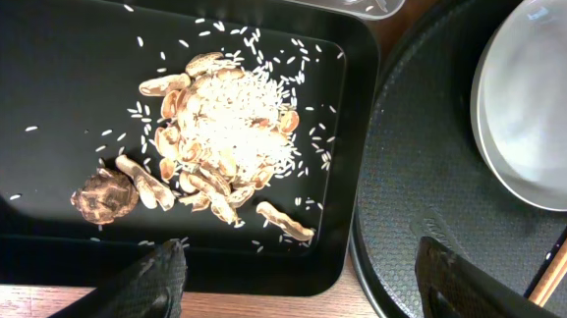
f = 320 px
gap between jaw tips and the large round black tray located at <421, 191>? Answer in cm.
19.5 cm.
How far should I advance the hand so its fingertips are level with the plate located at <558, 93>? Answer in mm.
Around 189 mm to go.
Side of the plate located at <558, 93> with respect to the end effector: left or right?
Should be right.
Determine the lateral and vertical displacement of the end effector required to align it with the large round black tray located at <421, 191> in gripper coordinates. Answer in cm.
Go 9.8 cm to the right and 8.0 cm down.
